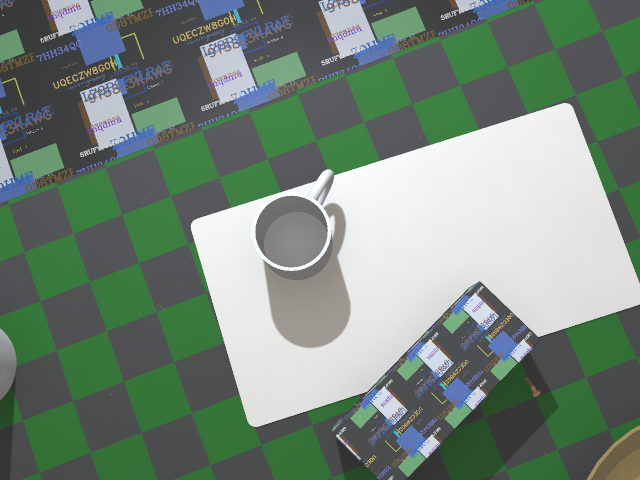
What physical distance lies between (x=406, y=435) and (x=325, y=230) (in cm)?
21.2

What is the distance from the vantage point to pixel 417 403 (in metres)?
0.70

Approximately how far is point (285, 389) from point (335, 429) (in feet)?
0.29

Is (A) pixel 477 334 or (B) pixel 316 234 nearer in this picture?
(A) pixel 477 334

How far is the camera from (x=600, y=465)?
714 millimetres

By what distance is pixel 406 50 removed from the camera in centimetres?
82.0

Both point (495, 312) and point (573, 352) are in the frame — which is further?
point (573, 352)

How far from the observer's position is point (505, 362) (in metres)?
0.70

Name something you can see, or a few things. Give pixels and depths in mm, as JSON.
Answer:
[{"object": "mug", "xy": [295, 231], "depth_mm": 790}]

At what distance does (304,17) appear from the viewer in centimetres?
151.7

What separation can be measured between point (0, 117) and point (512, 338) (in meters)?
1.15

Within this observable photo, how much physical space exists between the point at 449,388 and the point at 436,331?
5.0cm

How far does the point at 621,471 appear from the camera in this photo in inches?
29.46

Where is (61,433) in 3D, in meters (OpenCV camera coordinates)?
(-0.247, 0.185, 0.773)

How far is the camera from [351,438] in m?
0.70

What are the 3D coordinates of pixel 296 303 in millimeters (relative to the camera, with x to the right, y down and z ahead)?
(-23, 61, 783)

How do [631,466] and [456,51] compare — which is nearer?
[631,466]

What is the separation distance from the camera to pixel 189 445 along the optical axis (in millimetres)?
768
